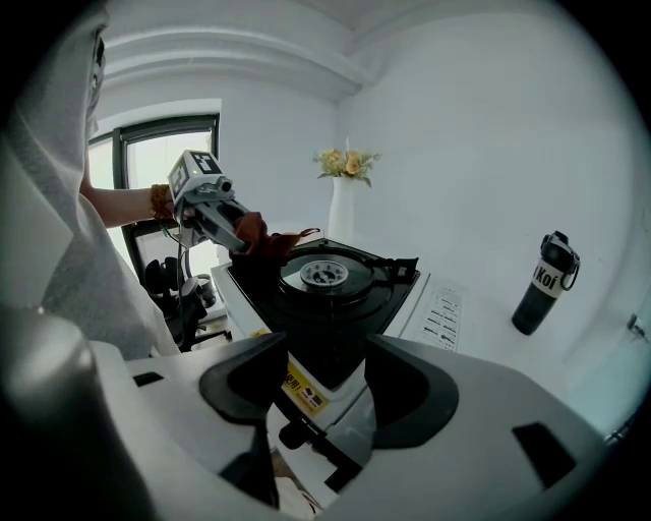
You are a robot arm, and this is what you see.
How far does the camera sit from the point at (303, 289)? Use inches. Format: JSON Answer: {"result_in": 7.0}
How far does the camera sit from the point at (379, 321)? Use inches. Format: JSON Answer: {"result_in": 5.4}
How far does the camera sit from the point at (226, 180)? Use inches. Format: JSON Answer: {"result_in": 8.8}
